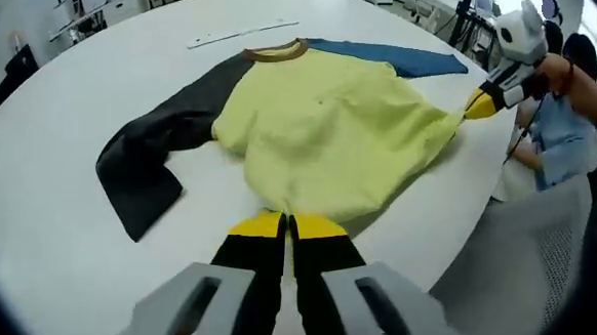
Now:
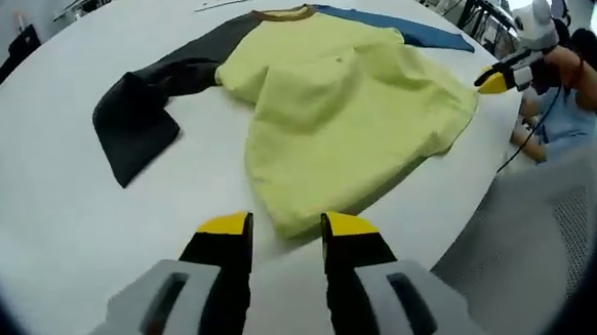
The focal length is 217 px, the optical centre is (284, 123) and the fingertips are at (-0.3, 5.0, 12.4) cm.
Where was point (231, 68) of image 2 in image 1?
[226, 120]
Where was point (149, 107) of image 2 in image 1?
[149, 167]
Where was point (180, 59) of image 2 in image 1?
[177, 112]
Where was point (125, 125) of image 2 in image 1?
[129, 182]
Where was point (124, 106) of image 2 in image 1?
[126, 165]
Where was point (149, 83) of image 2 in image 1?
[149, 138]
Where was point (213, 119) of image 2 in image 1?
[212, 175]
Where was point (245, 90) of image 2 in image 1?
[242, 144]
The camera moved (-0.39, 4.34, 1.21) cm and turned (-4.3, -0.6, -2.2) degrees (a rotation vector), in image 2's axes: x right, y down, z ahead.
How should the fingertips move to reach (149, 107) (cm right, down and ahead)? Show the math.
Same point in image 1: (149, 167)
Lens distortion: too large to triangulate
Depth ≈ 20.3 cm
Right of the camera ≈ -14.7 cm
Down from the camera ≈ -1.8 cm
Offset = (right, down, depth) - fingertips = (-14.7, -1.8, 20.3) - (-0.3, 5.0, 12.4) = (-14.4, -6.8, 7.9) cm
Would the fingertips close on that exact spot? no
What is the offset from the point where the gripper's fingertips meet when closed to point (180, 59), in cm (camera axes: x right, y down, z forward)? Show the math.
Same point in image 1: (177, 112)
Lens distortion: too large to triangulate
Depth ≈ 25.8 cm
Right of the camera ≈ -14.0 cm
Down from the camera ≈ -8.6 cm
Offset = (right, down, depth) - fingertips = (-14.0, -8.6, 25.8) - (-0.3, 5.0, 12.4) = (-13.7, -13.6, 13.4) cm
Would the fingertips close on that exact spot? no
